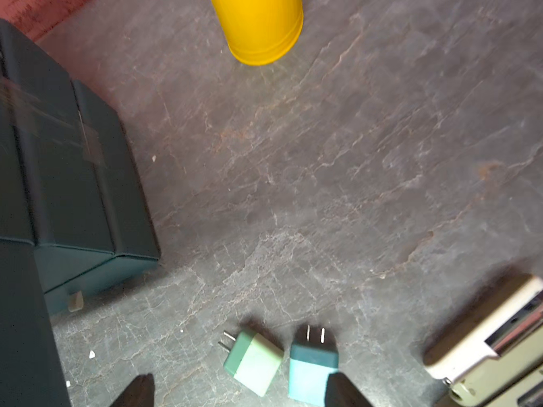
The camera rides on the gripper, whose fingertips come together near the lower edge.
### left or right to line up w/ the teal plug seen at (314,358)?
right

### Would the hand remain short of the teal plug seen at (314,358) following a 5 centimeters forward move along its axis? (yes/no)
yes

